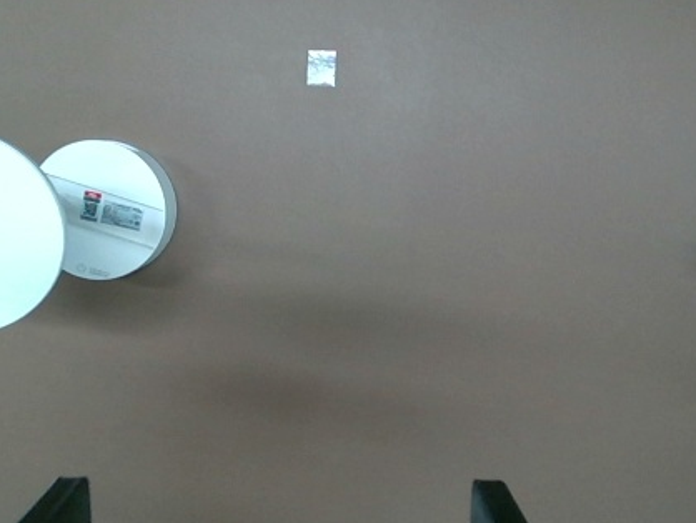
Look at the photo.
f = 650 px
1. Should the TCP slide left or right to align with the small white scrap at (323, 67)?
right
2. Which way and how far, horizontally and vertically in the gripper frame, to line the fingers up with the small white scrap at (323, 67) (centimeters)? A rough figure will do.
right 1 and up 18
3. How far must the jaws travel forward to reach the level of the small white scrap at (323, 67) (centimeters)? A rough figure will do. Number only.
40
